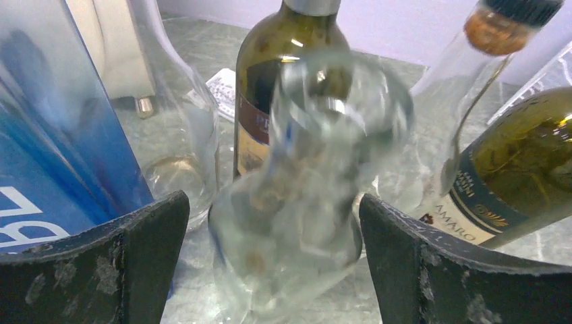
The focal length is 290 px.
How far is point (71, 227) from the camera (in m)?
0.116
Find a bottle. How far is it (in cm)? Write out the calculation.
Pixel: (509, 197)
Endpoints: (486, 130), (531, 232)
Size in the image = sqrt((531 - 486)**2 + (232 - 130)**2) = 111 px
Physical size ~ 7.9 cm
Depth = focal length * physical size / size in the image = 290 * 7.9 / 111 = 20.6 cm
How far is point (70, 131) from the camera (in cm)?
10.0
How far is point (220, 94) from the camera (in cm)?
40.5
